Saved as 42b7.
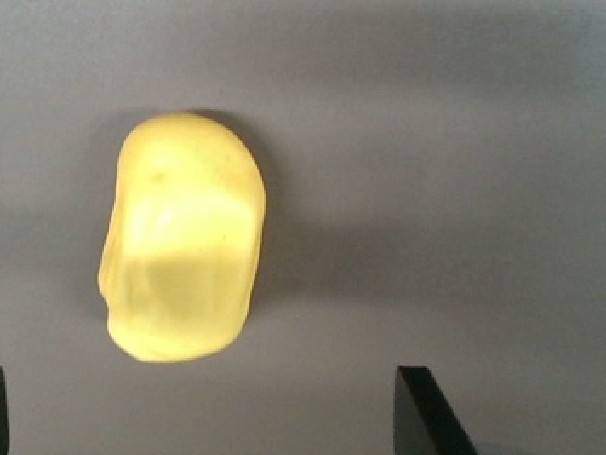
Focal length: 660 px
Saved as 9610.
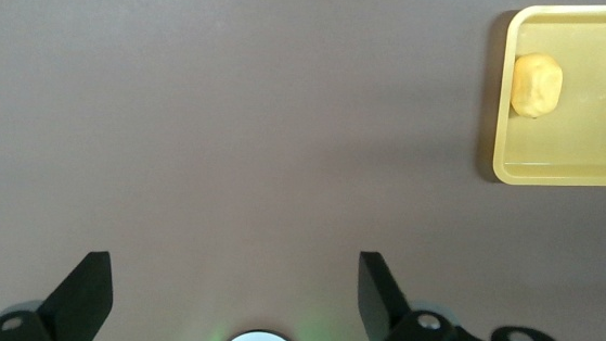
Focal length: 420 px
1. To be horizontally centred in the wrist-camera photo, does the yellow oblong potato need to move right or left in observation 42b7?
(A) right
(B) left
(A)
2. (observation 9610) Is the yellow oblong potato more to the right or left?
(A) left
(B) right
(B)
